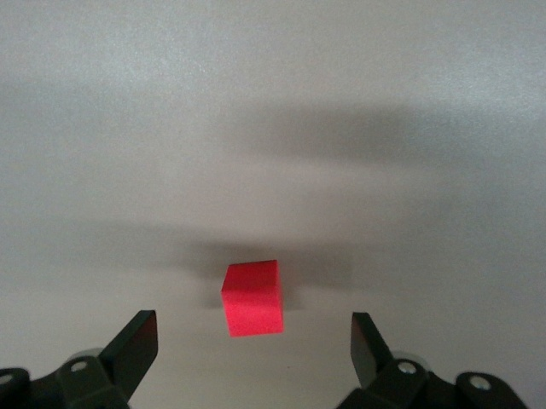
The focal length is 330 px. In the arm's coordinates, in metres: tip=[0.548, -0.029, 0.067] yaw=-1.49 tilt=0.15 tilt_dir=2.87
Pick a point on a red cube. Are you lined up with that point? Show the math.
Red cube: at (251, 289)
Going straight down, the gripper lands at: (259, 306)
Offset right in the image: about -0.005 m
Offset up in the image: about 0.009 m
Image right, in the arm's axes = (cos(yaw), sin(yaw)) = (cos(-1.49), sin(-1.49)) = (0.081, -0.997)
Image up, in the arm's axes = (-sin(yaw), cos(yaw)) = (0.997, 0.081)
Move = offset right * image right + offset up * image up = -0.005 * (0.081, -0.997) + 0.009 * (0.997, 0.081) = (0.009, 0.006) m
Goal = tip + move = (0.548, -0.029) + (0.009, 0.006) = (0.557, -0.023) m
Distance to move = sqrt(0.009^2 + 0.006^2) = 0.011 m
Lined up (within 0.02 m)? 0.011 < 0.02, so yes
